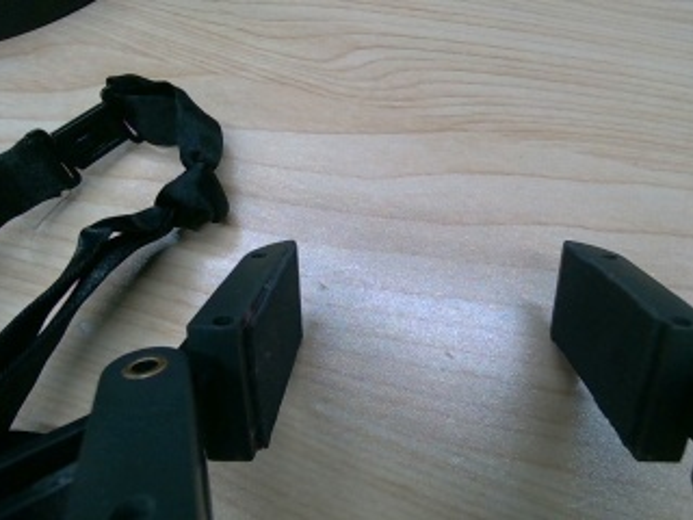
Can you tell if the spot at (x=553, y=408) is more than 0.05 metres away from the camera? Answer in JSON.
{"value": true}
With the spot at (x=180, y=427) as zero, what's the depth of the strap at (x=163, y=120)? (in metres) Answer in JSON.
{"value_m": 0.079}
Using depth, how far is the spot at (x=453, y=458) from the spot at (x=122, y=371)? (in metres) Answer in JSON.
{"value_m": 0.065}
